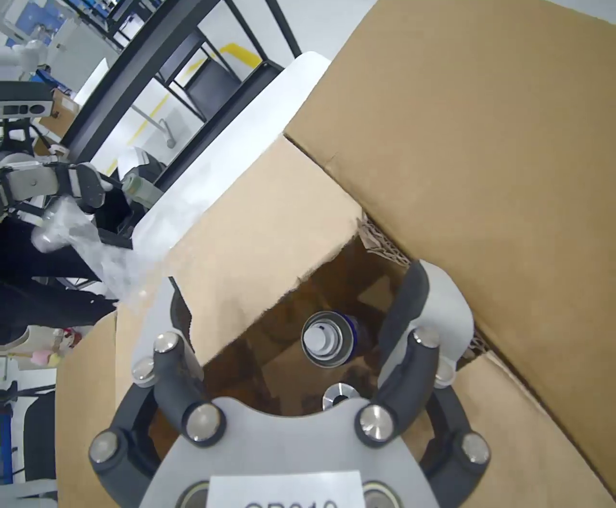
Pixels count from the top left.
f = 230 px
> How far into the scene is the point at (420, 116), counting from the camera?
Roughly 11.1 cm from the viewpoint.
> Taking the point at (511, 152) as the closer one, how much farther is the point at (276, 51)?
by 129.2 cm
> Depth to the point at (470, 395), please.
The point at (470, 395) sits about 8.6 cm away.
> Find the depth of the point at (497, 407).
That's 8.1 cm.
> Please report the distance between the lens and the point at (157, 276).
Around 19.9 cm.
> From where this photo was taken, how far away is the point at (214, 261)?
16.5 cm from the camera.
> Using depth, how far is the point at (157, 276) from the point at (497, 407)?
They're about 23.2 cm apart.
